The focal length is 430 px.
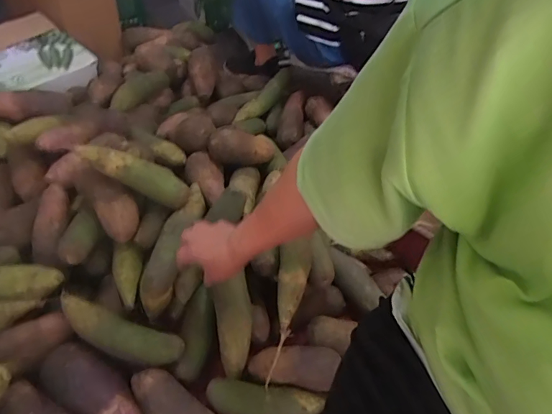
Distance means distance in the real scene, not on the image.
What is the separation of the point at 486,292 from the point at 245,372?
0.54m

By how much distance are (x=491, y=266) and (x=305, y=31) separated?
34.83 inches

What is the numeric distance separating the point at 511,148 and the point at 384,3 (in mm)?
888

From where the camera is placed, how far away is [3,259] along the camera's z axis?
2.359ft

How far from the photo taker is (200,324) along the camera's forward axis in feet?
2.34

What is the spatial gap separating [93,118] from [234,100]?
0.43 m

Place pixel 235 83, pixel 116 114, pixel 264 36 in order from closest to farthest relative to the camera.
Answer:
pixel 116 114
pixel 235 83
pixel 264 36

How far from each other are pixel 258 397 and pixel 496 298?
498 millimetres

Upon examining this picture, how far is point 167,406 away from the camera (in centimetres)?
59.0

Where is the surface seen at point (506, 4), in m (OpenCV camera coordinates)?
(0.090, -0.079, 0.170)

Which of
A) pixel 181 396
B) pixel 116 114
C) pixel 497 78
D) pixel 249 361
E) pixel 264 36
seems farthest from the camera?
pixel 264 36

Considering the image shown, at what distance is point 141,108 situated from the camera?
3.518 ft

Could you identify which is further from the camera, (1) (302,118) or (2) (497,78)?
(1) (302,118)

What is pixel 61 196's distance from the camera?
0.75m

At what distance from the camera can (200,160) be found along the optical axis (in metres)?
0.86

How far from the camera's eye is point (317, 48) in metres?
1.03

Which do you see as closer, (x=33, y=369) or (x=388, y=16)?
(x=33, y=369)

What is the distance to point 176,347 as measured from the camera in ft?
2.13

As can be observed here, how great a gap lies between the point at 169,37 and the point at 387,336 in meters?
1.30

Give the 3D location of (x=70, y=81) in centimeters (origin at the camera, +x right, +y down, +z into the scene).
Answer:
(-56.1, -34.2, 118.3)

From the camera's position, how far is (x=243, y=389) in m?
0.64

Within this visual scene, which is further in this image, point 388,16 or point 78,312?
point 388,16

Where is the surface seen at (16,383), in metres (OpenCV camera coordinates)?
(-0.365, 0.249, 0.611)
